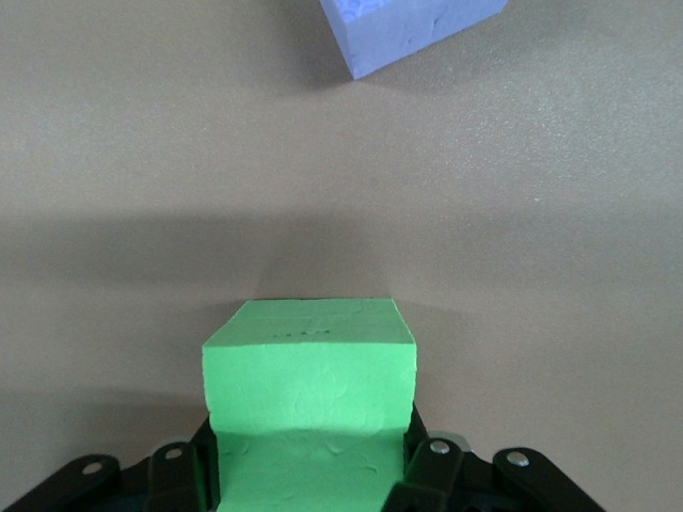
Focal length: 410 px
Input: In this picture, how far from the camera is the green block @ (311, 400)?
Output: 116 mm.
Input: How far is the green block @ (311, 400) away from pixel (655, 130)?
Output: 161 mm.
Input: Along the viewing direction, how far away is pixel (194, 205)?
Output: 174 mm.
